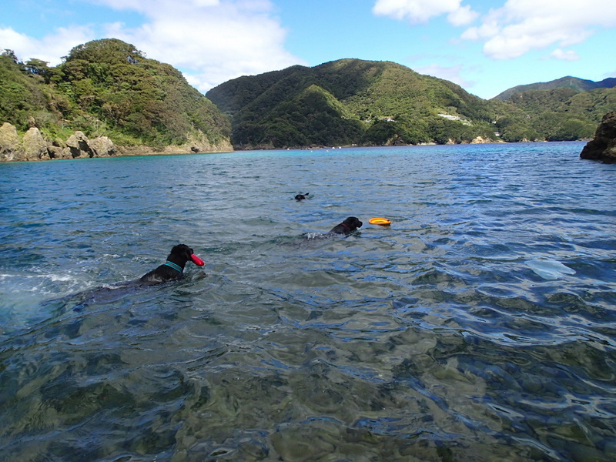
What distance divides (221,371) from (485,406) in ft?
8.14

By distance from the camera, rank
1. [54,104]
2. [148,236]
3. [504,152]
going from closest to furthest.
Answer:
[148,236]
[504,152]
[54,104]

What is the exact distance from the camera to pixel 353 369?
338cm

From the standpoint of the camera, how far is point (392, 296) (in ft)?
16.6

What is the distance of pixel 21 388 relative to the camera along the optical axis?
129 inches

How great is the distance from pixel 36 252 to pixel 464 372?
9573 millimetres

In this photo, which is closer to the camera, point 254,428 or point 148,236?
point 254,428

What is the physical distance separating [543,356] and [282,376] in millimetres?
2693

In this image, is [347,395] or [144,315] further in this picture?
[144,315]

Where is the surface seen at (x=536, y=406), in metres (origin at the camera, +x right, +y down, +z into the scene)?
(1.91, 1.47, 2.77)

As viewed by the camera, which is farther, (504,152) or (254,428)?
(504,152)

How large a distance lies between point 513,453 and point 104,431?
124 inches

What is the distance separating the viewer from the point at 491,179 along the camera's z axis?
19.6m

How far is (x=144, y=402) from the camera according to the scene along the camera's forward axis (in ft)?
9.95

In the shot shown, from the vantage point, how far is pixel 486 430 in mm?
2539

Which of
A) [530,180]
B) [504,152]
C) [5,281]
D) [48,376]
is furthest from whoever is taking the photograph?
[504,152]

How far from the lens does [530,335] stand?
12.5 feet

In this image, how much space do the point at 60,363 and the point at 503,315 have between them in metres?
5.34

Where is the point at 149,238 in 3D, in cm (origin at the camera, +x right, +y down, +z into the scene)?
(-433, 20, 904)

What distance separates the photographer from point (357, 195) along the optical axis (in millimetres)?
15391

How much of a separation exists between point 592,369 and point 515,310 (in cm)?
121

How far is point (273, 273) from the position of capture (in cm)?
630

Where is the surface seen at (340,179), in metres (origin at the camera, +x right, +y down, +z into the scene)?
(2.26, -3.54, 22.81)
